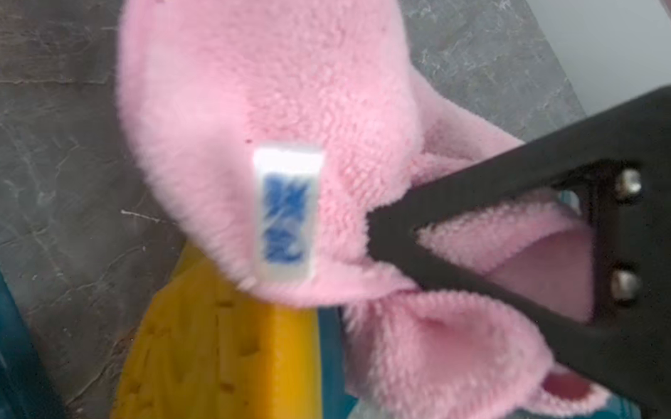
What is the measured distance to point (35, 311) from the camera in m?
0.147

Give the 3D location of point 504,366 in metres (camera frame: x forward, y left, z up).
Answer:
(0.115, -0.038, -0.034)

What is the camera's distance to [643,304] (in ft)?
0.358

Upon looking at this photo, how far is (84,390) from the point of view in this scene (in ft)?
0.488

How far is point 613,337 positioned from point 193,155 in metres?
0.099

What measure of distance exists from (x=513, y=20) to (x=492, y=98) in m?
0.119

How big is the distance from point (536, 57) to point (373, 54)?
15.68 inches

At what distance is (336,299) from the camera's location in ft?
0.382

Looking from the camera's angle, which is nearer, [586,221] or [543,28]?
[586,221]

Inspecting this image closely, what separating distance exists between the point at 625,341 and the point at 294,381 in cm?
7.3

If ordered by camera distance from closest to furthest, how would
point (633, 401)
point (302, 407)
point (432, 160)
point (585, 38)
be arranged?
point (302, 407) < point (633, 401) < point (432, 160) < point (585, 38)

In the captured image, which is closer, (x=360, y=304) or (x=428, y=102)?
(x=360, y=304)

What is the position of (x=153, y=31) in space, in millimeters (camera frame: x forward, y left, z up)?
(100, 40, 36)

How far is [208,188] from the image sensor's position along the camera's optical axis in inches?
3.94

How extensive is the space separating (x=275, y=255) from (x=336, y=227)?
0.035 m

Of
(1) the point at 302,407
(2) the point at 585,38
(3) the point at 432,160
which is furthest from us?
(2) the point at 585,38

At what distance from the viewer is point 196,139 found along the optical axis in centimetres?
10.2

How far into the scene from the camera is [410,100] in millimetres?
133

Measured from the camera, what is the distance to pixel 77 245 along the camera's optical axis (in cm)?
16.2

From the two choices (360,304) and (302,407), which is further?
(360,304)

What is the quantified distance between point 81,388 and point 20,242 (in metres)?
0.051

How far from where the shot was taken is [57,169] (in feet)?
0.545

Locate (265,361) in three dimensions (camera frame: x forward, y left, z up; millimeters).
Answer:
(87, 13, -26)
